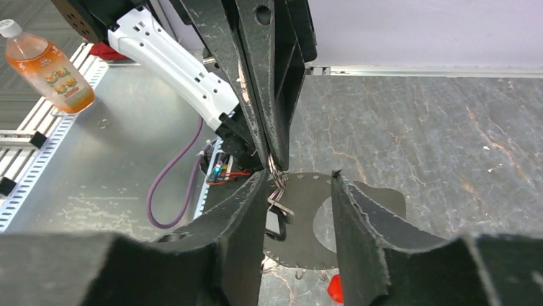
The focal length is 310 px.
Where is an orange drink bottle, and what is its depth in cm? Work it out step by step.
Pixel: (45, 66)
Endpoints: (26, 81), (59, 48)
Size in pixels = √((59 − 26)² + (81 − 48)²) = 47 px
Physical size ≈ 8.7 cm
Depth = focal length × physical size ÷ size in pixels = 310 × 8.7 ÷ 47 = 57.4 cm
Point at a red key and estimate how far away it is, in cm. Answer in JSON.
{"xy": [333, 289], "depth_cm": 45.1}
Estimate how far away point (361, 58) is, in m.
0.76
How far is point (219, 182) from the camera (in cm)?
56.3
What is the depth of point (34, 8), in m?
2.40
